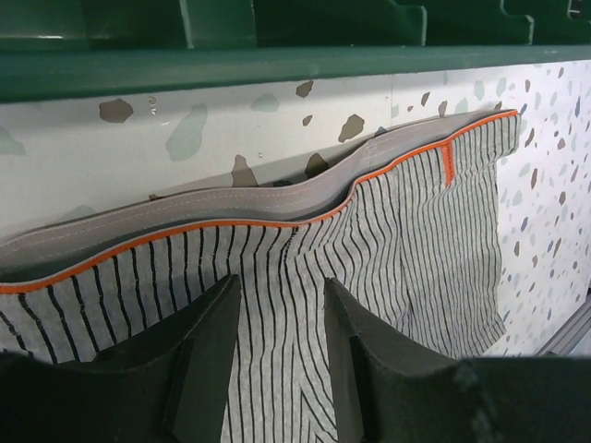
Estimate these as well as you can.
how far is the striped cloth at (409, 244) off the gripper centerline, left or right? (Unit: cm) Format: JSON Positive means right.
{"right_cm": 7.8}
Still short of the striped cloth at (409, 244) after the jaws advance 5 centimetres straight ahead? Format: JSON
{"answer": true}
